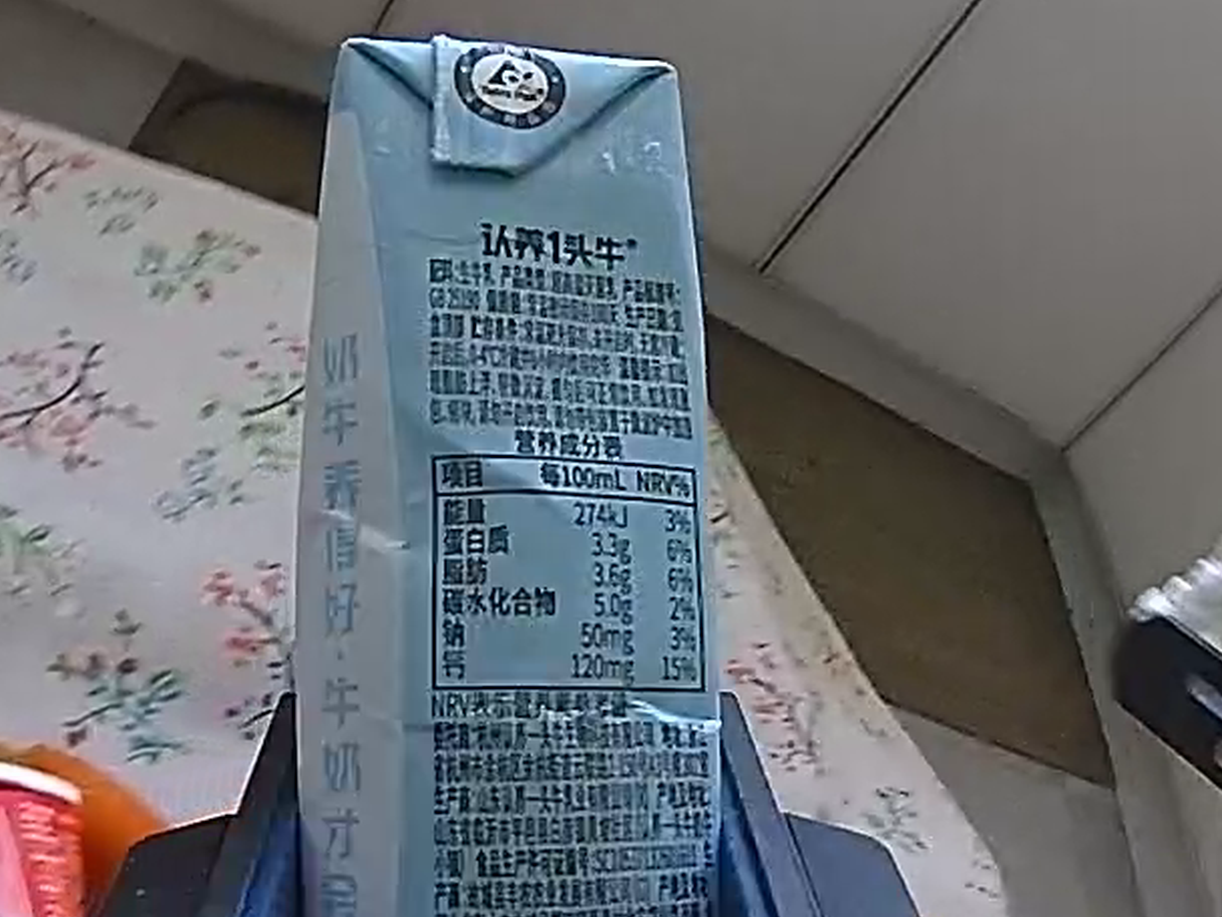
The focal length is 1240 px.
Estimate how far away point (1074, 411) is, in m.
1.174
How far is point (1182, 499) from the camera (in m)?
1.014
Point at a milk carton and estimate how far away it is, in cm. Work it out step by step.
Location: (497, 590)
Edge pixels: (299, 691), (712, 676)
Apparent size = √((712 - 299)² + (691 - 676)²) = 413 px
Physical size ≈ 3.4 cm
Depth = focal length × physical size / apparent size = 1240 × 3.4 / 413 = 10.2 cm
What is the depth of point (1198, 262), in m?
1.041
